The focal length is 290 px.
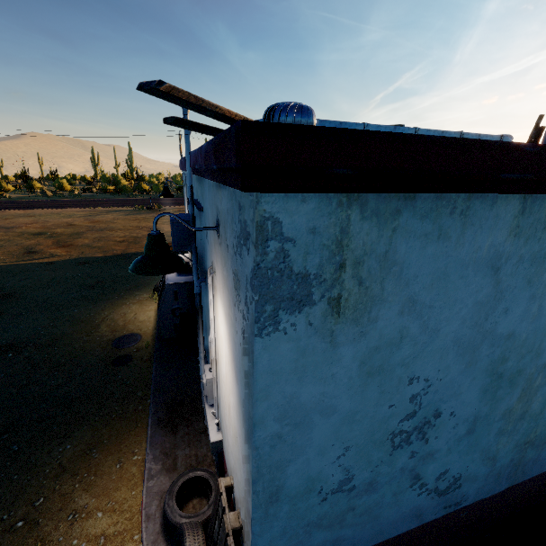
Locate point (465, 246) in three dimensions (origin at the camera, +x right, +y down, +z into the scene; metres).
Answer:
(1.17, -0.16, 1.77)

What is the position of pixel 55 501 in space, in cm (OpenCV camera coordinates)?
(-288, 302, 377)

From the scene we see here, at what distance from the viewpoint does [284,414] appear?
69.0 inches

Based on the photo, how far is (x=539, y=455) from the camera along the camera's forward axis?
3210 mm

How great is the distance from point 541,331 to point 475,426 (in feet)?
3.23

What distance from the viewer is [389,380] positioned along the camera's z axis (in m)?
1.96

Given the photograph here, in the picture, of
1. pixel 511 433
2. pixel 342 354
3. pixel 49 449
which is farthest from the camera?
pixel 49 449

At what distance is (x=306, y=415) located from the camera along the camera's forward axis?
71.5 inches

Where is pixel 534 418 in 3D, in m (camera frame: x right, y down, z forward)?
(2.58, 1.44, 2.87)

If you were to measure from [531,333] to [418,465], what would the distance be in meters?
1.43

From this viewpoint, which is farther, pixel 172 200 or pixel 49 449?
pixel 172 200

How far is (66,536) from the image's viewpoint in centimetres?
340

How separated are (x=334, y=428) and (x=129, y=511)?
3461 mm

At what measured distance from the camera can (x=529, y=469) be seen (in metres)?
3.26

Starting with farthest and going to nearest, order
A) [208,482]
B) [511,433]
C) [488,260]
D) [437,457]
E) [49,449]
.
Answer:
[49,449], [208,482], [511,433], [437,457], [488,260]

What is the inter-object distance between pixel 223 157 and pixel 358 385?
160cm

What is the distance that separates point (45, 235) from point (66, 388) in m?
17.3

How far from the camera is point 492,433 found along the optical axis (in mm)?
2686

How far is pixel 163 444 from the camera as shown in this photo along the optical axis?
4469 mm

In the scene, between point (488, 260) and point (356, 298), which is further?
point (488, 260)

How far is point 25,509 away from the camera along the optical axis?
369 centimetres

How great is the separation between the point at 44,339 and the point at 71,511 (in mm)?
5288

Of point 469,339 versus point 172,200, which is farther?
point 172,200
